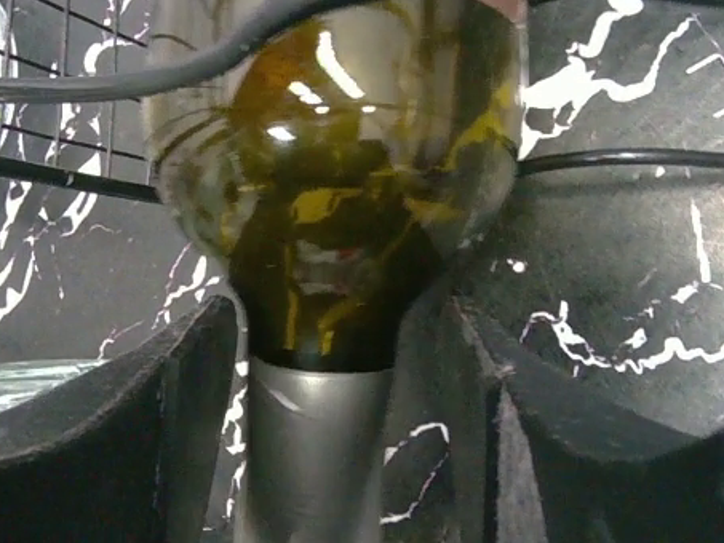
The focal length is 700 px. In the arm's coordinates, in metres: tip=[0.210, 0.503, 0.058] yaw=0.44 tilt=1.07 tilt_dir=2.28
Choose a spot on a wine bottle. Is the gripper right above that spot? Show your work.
Wine bottle: pixel (333, 155)
Where the gripper would land: (333, 312)
Gap right in the picture ≈ 0.020 m
Gap up in the picture ≈ 0.024 m
Picture right, in the arm's axes = (cos(yaw), sin(yaw)) = (cos(0.44), sin(0.44)) = (0.905, 0.426)
Picture up, in the arm's axes = (-sin(yaw), cos(yaw)) = (-0.426, 0.905)
Move = gap right × picture right + gap up × picture up = 0.020 × (0.905, 0.426) + 0.024 × (-0.426, 0.905) = (0.008, 0.030) m
Target = tip + move = (0.210, 0.503) + (0.008, 0.030) = (0.218, 0.533) m
Distance to move = √(0.008² + 0.030²) = 0.031 m
Lined up (within 0.02 m)? 0.031 ≥ 0.02, so no
